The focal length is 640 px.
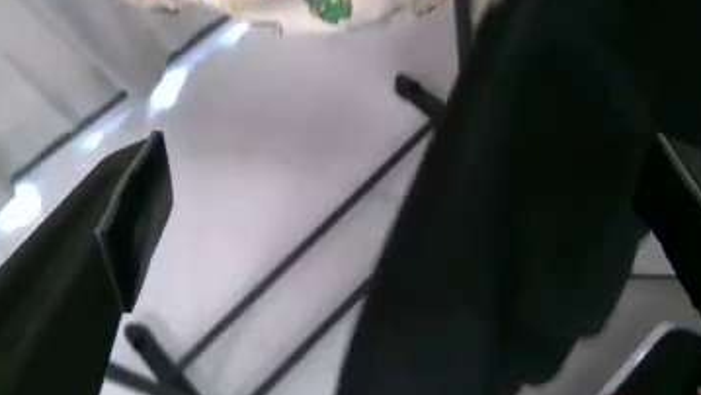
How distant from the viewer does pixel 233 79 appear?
142.4 cm

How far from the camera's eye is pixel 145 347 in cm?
115.9

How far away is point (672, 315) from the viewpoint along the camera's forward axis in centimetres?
81.0

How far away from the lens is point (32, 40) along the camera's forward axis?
1.221 meters

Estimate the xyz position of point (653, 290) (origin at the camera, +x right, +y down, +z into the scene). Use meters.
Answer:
(0.395, 0.121, 0.827)

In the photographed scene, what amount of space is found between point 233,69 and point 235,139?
19.0 cm

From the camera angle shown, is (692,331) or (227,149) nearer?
(692,331)

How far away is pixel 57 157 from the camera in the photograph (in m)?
1.409

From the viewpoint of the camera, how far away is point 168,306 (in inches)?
47.46

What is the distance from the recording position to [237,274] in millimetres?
1211

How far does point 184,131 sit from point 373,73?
1.418 feet

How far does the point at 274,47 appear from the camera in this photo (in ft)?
4.738

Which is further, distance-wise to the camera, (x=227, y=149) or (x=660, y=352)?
(x=227, y=149)

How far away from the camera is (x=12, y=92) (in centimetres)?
126.9

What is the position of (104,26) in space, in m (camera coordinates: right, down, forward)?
(-0.509, -0.354, 1.296)

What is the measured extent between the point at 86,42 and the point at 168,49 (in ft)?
0.684

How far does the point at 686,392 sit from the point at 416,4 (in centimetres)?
57.6

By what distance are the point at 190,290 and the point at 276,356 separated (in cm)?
22.0

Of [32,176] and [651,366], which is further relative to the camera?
[32,176]

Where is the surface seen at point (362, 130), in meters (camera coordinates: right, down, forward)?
(0.025, -0.139, 1.308)

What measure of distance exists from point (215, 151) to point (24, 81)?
408 millimetres
